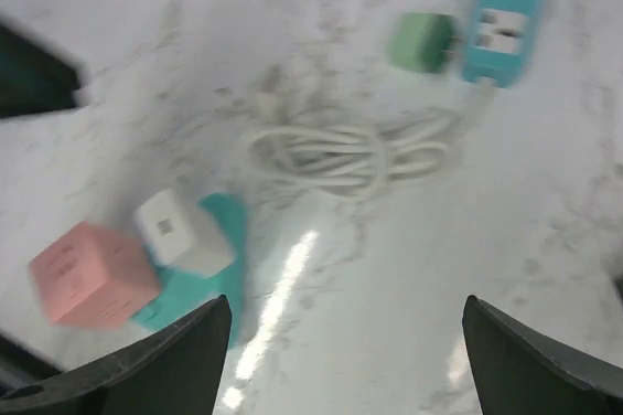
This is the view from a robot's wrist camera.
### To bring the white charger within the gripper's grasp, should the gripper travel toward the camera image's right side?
No.

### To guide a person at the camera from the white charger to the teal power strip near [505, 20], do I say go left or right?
Right.

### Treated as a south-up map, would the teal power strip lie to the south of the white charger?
Yes.

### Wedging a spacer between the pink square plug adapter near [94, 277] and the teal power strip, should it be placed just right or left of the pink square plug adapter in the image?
Right.

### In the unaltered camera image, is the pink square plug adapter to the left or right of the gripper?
Left.

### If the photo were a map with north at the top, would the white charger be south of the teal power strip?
Yes.

